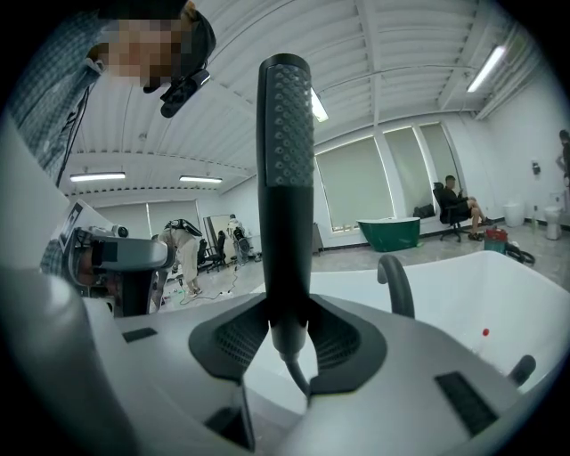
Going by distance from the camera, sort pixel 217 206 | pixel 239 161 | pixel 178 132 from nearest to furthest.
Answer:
pixel 178 132 < pixel 239 161 < pixel 217 206

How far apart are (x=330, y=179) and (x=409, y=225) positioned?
7.327 feet

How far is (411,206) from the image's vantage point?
8.253 ft

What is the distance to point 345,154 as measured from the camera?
317.7cm

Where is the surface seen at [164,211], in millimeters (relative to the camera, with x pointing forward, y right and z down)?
(3676, -4221, -533)

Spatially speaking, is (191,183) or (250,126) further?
(191,183)

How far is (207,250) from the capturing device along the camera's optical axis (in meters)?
4.03

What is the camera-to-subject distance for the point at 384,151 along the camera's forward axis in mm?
2627

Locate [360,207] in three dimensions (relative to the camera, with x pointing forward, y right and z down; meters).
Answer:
(3.235, 1.909, -0.519)

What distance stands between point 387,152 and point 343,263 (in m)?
2.87

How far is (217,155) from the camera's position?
2955mm

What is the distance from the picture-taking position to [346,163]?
321.4cm

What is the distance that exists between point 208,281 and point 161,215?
9.819ft

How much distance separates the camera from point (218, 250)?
3.81 metres

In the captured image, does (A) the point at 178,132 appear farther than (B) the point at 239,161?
No

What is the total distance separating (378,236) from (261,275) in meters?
2.59

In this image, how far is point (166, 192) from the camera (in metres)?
3.63
